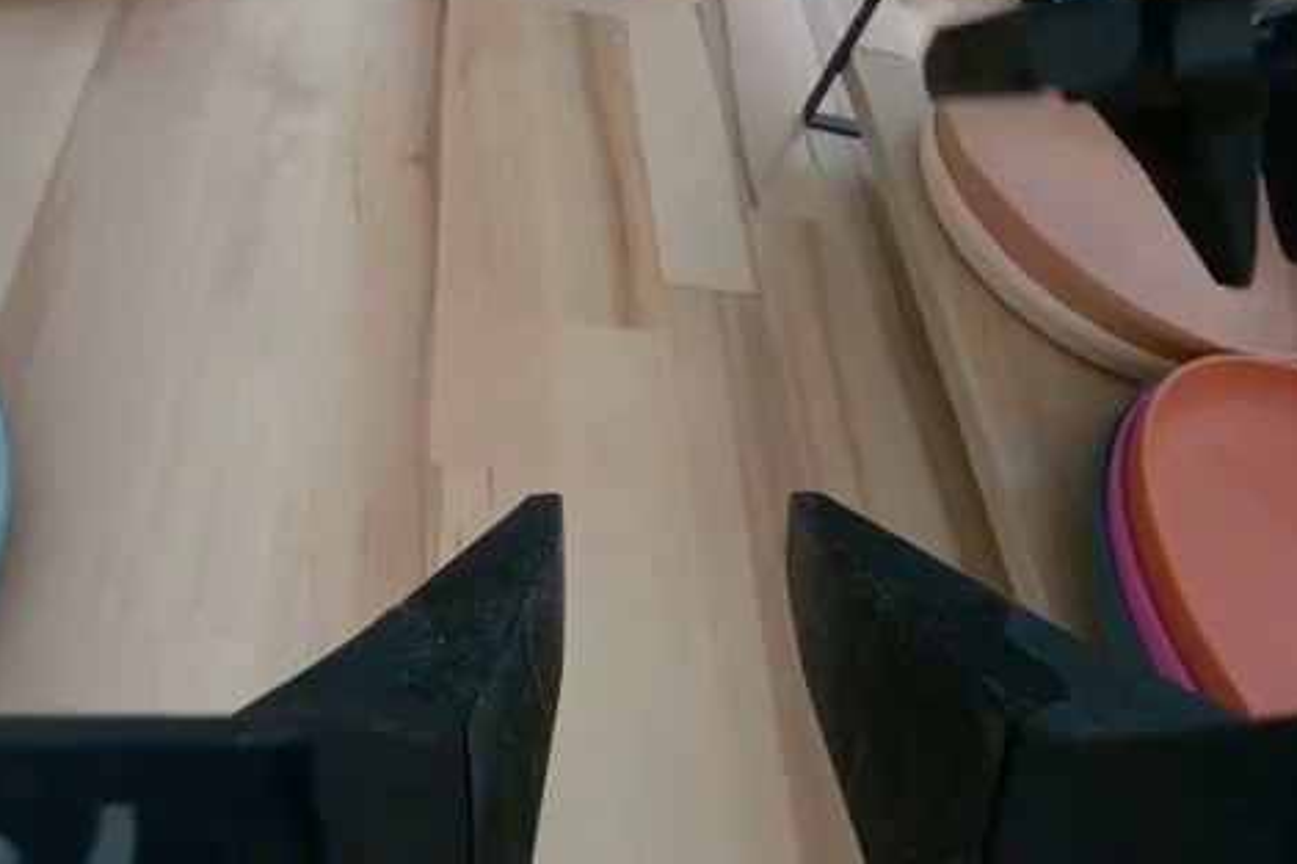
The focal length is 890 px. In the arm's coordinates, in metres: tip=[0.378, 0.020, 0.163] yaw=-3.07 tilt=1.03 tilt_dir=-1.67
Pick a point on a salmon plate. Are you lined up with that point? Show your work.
Salmon plate: pixel (1119, 244)
Where the gripper would land if it went straight down: (475, 805)
Error right in the picture ≈ 0.221 m
Error up in the picture ≈ 0.194 m
Picture right, in the arm's axes = (cos(yaw), sin(yaw)) = (cos(-3.07), sin(-3.07)) = (-0.997, -0.072)
Picture up, in the arm's axes = (-sin(yaw), cos(yaw)) = (0.072, -0.997)
Move = error right · picture right + error up · picture up = 0.221 · (-0.997, -0.072) + 0.194 · (0.072, -0.997) = (-0.206, -0.209) m
Target = tip + move = (0.378, 0.020) + (-0.206, -0.209) = (0.172, -0.189) m
Length of the move = √((-0.206)² + (-0.209)²) = 0.293 m
Lined up (within 0.02 m)? 0.293 ≥ 0.02, so no
